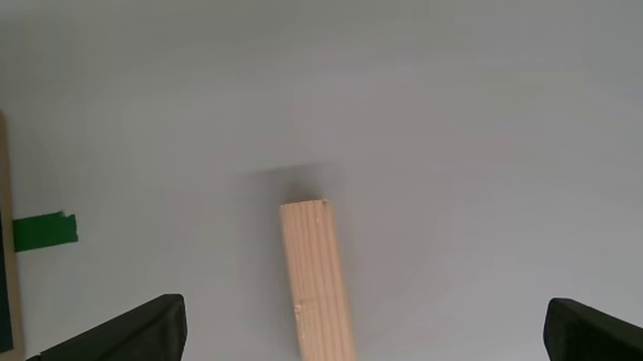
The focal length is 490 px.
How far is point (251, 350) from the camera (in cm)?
38.4
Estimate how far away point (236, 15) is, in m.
0.398
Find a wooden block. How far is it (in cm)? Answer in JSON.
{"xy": [308, 222], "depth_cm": 32.8}
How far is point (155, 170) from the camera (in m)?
0.389
